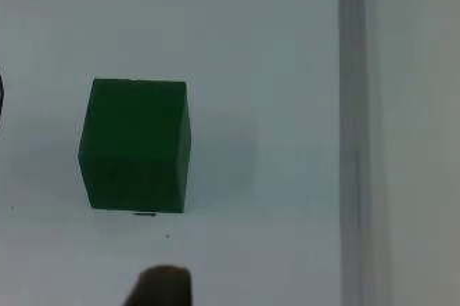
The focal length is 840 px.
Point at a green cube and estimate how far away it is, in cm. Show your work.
Position in the image: (135, 146)
Edge pixels: (129, 209), (141, 80)
Size in pixels = √((141 − 129)² + (209 − 80)²) = 130 px
Real size ≈ 6.6 cm
Distance = focal length × real size ÷ size in pixels = 840 × 6.6 ÷ 130 = 42.6 cm
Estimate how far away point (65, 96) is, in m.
0.49
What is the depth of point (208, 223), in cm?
42.9
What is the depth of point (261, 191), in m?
0.44
